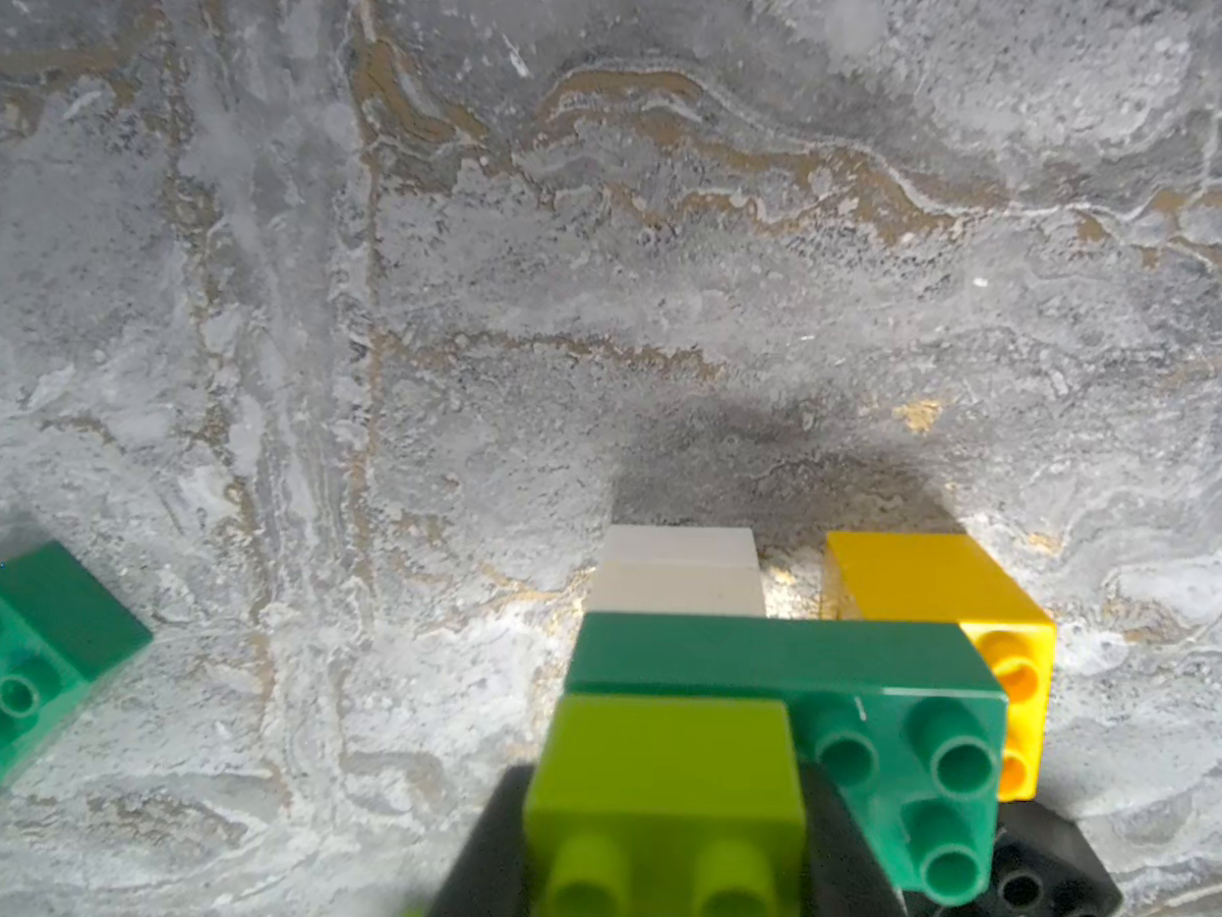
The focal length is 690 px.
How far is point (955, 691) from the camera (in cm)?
8.8
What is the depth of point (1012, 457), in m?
0.132
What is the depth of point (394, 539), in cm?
14.3
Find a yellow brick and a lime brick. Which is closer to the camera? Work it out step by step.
Yellow brick: pixel (939, 579), depth ≈ 12.1 cm
Lime brick: pixel (660, 813), depth ≈ 7.2 cm
Depths: 7.2 < 12.1
Closer to the camera: lime brick
